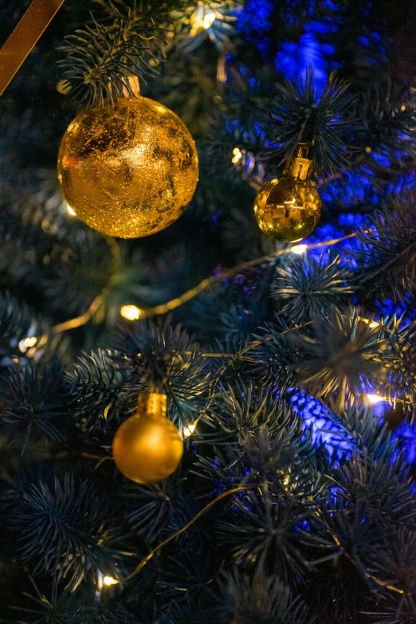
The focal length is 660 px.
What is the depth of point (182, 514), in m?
0.375
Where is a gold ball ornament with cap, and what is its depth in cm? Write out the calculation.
Location: (127, 167)
Edge pixels: (59, 150), (196, 183)
Span in pixels = √((196 − 59)² + (183 − 150)²) = 141 px
True span ≈ 8.0 cm
Distance = focal length × true span ÷ span in pixels = 660 × 8.0 ÷ 141 = 37.4 cm
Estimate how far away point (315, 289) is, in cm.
39.0
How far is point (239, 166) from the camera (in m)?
0.455
